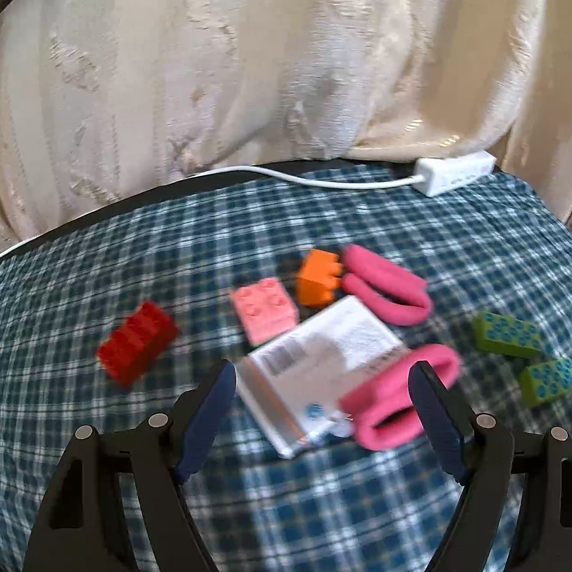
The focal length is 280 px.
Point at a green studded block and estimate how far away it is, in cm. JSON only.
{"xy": [505, 336], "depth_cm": 18.2}
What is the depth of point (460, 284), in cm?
23.4
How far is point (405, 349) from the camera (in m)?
0.170
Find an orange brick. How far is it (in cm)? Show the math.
Pixel: (318, 280)
Endpoints: (311, 306), (325, 251)
Size in the image = √((325 - 311)² + (306 - 251)²) = 57 px
True size ≈ 4.3 cm
Depth = focal length × true size / size in the image = 280 × 4.3 / 57 = 21.1 cm
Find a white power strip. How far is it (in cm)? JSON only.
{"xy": [452, 172], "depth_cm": 32.5}
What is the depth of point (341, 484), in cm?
13.1
